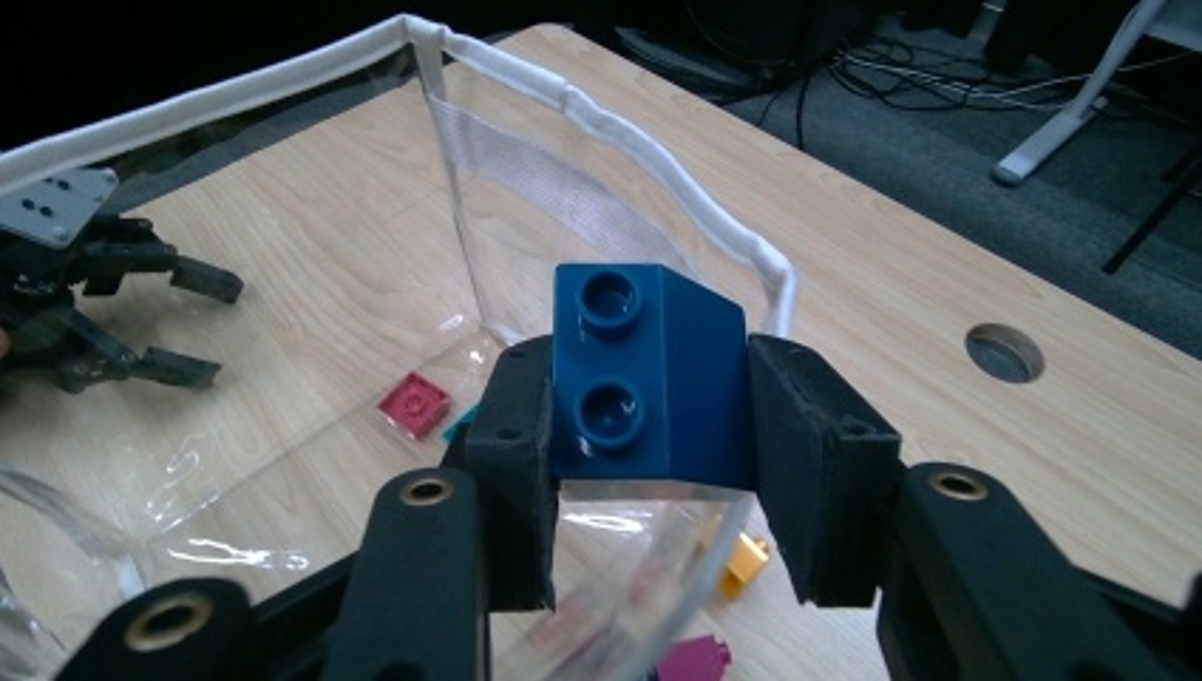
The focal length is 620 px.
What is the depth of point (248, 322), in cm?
41.8
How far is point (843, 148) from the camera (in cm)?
160.2
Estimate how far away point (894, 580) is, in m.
0.070
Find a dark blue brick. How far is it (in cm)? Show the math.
Location: (650, 375)
Edge pixels: (651, 476), (655, 263)
Apparent size = √((655 - 651)² + (476 - 263)²) = 213 px
True size ≈ 3.2 cm
Distance = focal length · true size / apparent size = 620 · 3.2 / 213 = 9.3 cm
